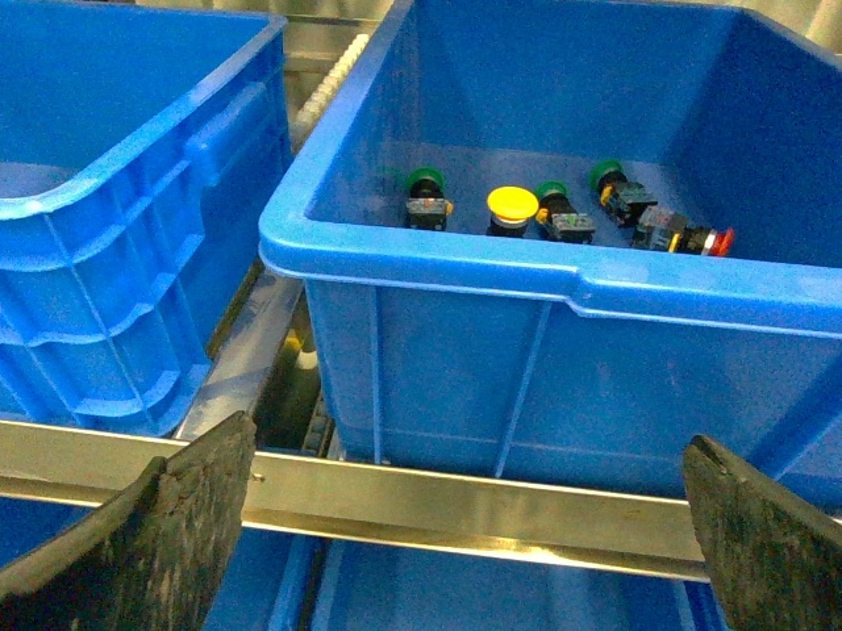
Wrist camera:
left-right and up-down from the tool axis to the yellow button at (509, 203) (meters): 0.06 right, then 0.06 down
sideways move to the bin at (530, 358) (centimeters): 4 right
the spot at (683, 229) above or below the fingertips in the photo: above
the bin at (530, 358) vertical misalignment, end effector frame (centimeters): 5 down
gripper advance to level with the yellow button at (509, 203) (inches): 13
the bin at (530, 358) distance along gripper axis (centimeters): 10
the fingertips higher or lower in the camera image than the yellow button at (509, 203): lower
